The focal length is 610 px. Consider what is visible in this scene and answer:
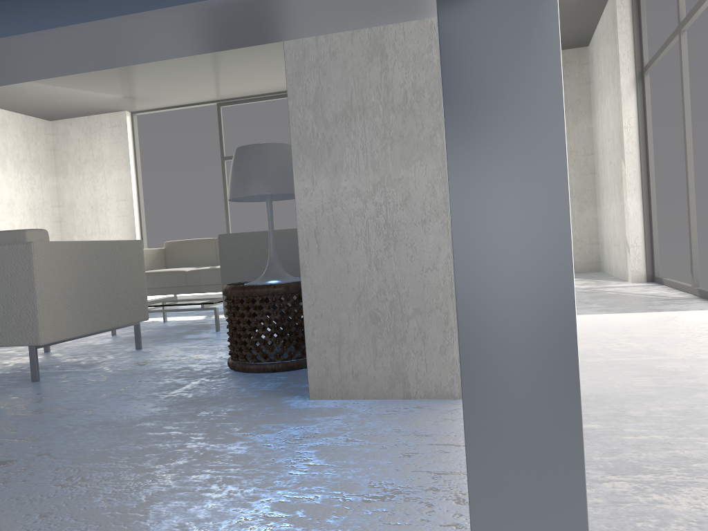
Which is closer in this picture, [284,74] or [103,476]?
[103,476]

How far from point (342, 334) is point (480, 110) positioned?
144 cm

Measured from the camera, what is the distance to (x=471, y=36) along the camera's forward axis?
0.54 metres

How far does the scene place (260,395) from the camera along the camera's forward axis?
2.08 meters

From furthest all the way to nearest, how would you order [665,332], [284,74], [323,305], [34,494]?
[284,74] > [665,332] > [323,305] > [34,494]

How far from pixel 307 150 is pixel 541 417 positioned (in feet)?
4.93

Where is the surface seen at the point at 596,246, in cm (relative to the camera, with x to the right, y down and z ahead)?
(272, -21, 688)

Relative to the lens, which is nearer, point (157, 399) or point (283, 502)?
point (283, 502)

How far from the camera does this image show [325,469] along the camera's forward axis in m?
1.34

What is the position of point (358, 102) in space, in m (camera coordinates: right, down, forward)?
(0.01, -0.50, 1.88)

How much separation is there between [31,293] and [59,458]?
1241 mm

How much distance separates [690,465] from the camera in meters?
1.22

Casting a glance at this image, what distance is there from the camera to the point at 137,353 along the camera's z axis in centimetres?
320

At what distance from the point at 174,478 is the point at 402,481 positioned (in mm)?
504

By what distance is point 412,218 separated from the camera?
6.08 ft

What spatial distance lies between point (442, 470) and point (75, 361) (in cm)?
240

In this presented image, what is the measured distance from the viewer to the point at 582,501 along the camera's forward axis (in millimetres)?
532

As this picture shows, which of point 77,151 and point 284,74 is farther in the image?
point 77,151

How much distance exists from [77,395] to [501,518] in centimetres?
210

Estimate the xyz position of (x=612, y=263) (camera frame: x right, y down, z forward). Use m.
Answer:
(2.57, -0.02, 6.11)

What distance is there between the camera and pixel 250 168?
2485 mm

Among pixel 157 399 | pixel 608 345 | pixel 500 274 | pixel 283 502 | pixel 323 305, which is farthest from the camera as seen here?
pixel 608 345

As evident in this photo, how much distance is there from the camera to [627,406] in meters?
1.65
